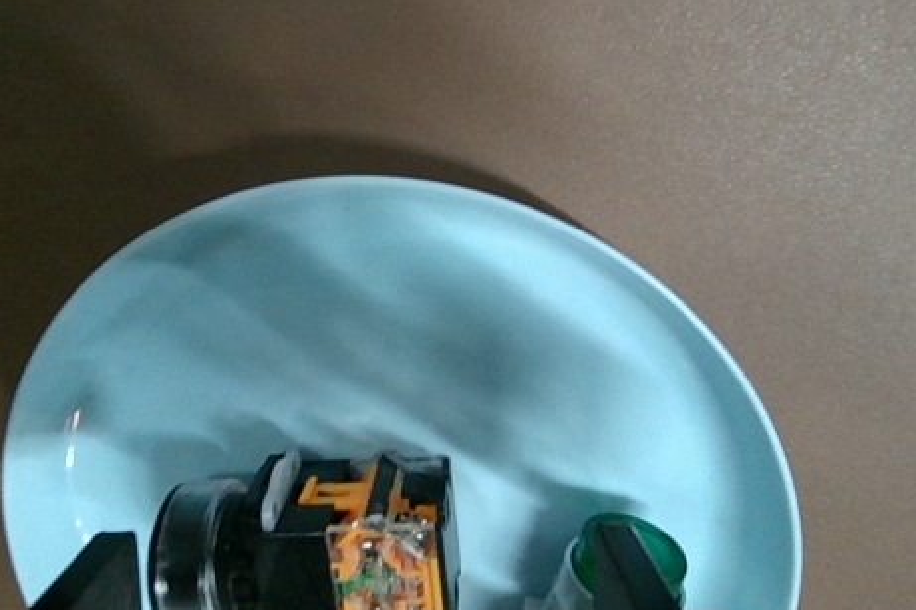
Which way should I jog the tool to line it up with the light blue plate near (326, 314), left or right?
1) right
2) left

2) left

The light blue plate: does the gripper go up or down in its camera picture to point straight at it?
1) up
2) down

1) up

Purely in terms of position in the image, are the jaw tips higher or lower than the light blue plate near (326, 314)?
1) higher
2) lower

2) lower

